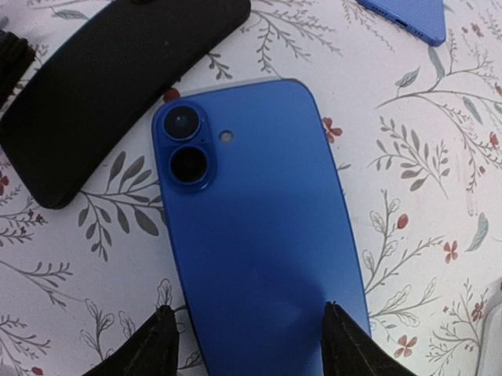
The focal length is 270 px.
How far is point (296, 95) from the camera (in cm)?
11.1
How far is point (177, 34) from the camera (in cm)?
11.3
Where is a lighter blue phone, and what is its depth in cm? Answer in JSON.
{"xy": [263, 248], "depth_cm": 9.9}
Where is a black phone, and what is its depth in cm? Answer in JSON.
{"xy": [114, 68], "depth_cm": 10.8}
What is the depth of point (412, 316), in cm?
10.4
